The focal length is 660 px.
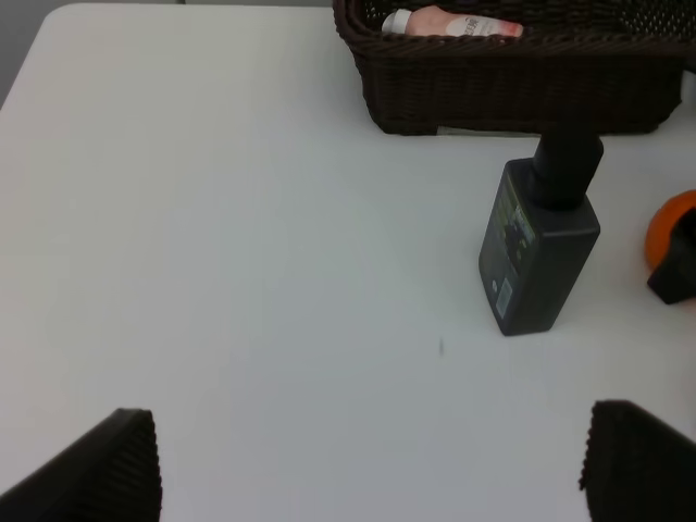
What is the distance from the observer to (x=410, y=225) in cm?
49.6

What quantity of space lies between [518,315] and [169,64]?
40.6 centimetres

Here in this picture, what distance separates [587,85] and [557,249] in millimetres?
189

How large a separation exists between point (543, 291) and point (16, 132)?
44.2cm

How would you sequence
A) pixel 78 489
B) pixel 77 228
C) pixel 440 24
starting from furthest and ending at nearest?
1. pixel 440 24
2. pixel 77 228
3. pixel 78 489

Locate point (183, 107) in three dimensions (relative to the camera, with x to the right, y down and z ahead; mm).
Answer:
(-143, -131, 583)

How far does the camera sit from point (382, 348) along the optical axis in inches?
16.80

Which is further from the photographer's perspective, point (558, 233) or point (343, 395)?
point (343, 395)

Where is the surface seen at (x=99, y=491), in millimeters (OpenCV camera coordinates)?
(-33, 32, 90)

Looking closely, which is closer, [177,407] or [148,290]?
[177,407]

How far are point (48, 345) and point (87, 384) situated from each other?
42mm

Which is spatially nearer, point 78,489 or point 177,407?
point 78,489

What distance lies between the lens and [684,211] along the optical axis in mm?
442

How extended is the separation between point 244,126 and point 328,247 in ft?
0.505

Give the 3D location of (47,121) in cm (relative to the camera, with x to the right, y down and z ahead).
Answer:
(-25.4, -11.5, 56.7)

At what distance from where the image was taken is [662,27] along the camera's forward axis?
60.8cm

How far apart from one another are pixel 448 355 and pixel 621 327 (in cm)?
11.9

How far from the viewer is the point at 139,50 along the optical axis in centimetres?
63.6

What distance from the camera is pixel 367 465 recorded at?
37.7 cm

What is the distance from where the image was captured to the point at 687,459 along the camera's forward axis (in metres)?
0.088

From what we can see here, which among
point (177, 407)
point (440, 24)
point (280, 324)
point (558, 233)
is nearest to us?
point (558, 233)

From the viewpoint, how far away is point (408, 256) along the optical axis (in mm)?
478

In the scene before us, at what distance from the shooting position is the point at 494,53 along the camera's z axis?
452 millimetres
